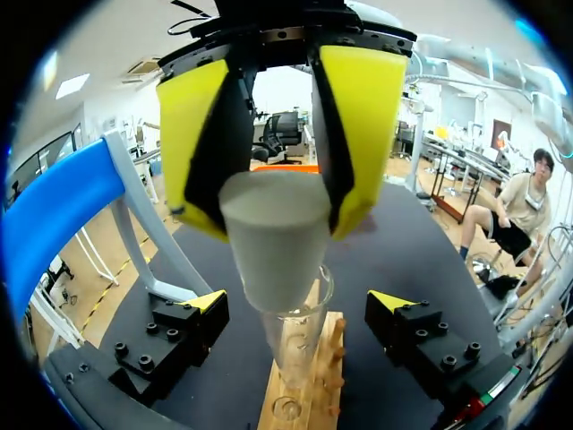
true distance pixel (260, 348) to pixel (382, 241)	309 millimeters.
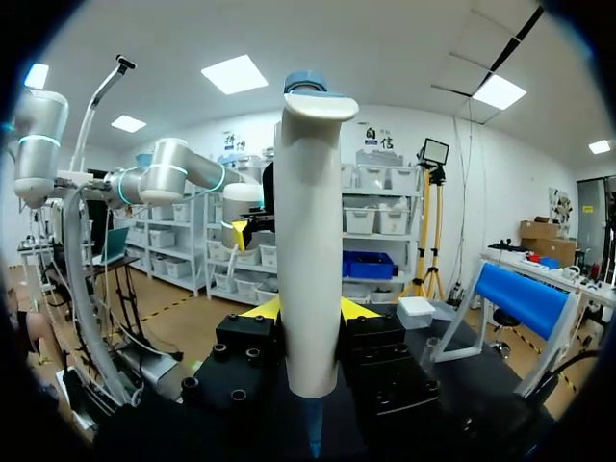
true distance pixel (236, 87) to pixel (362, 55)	1468 millimeters.
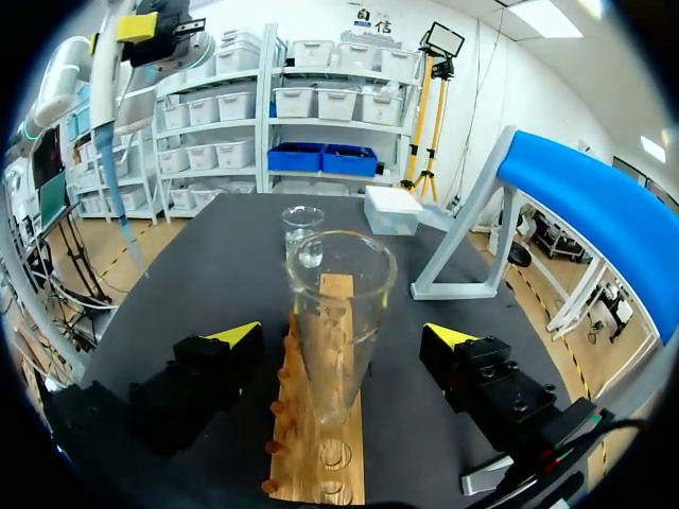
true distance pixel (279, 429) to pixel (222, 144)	1925 millimeters.
